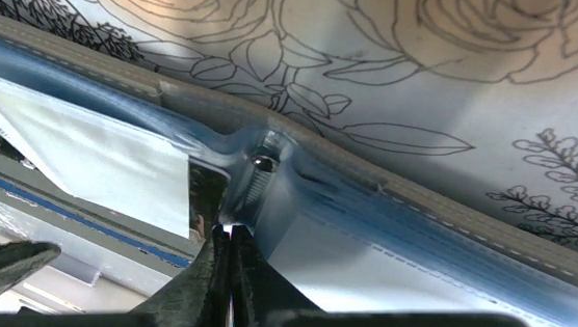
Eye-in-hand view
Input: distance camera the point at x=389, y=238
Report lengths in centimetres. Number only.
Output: 8
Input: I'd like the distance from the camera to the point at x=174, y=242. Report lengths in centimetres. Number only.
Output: 21
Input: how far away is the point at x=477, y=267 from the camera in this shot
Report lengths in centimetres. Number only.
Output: 8
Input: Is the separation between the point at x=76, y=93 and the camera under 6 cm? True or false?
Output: false
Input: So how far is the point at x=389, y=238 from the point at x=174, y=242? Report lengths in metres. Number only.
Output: 0.15
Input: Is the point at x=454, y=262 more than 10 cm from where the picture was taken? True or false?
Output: false
